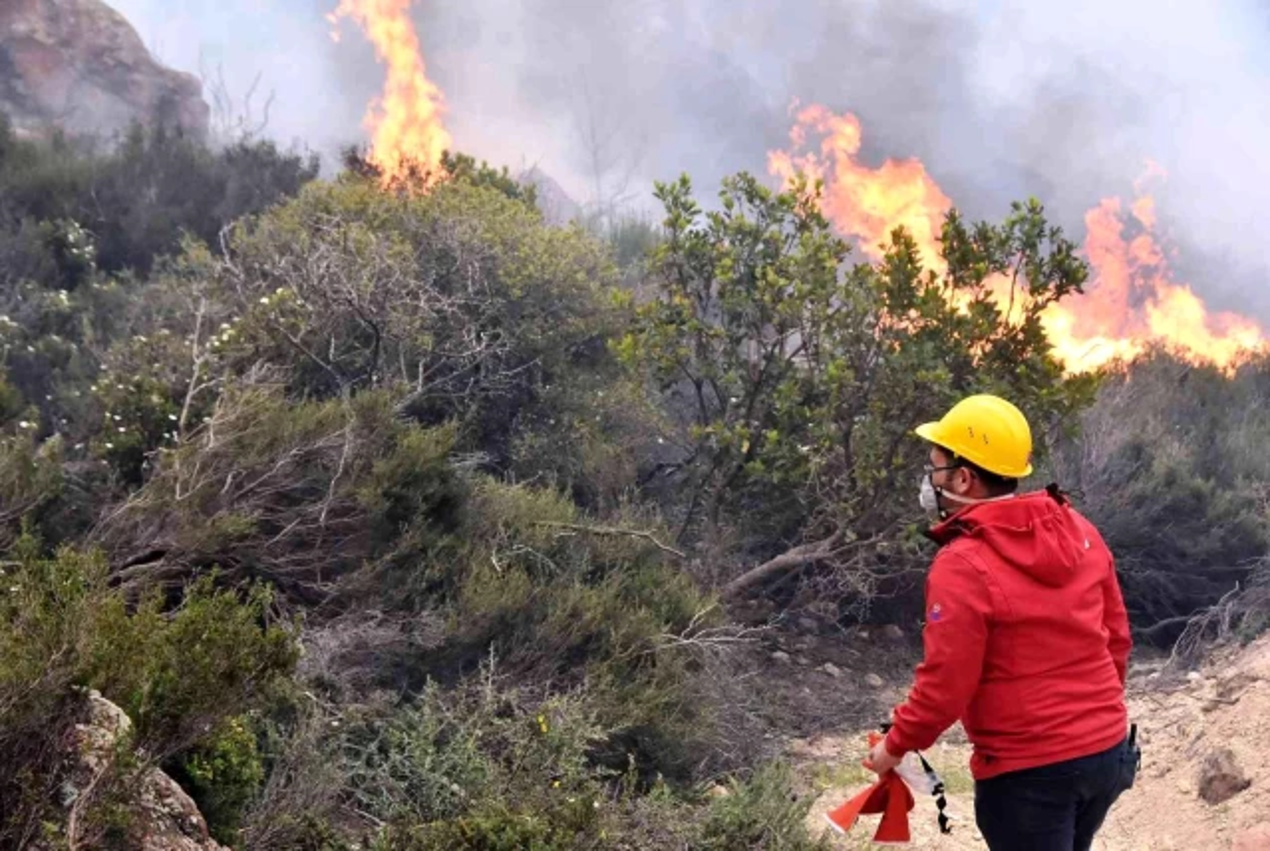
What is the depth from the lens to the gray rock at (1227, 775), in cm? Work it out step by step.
Edge pixels: (1197, 796), (1244, 768)
Physical span across the line of sight ≈ 29.5 cm
Apparent span = √((1244 − 1197)² + (796 − 768)²) = 55 px
Focal length ≈ 1060 px
Depth = focal length × physical span / apparent span = 1060 × 29.5 / 55 = 568.5 cm
